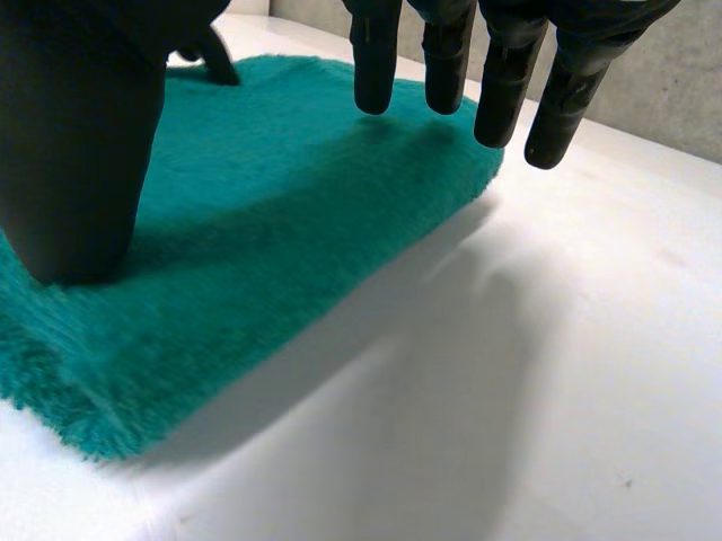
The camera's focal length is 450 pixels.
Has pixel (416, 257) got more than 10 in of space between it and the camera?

no

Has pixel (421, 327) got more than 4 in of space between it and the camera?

yes

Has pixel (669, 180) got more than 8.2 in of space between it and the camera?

yes

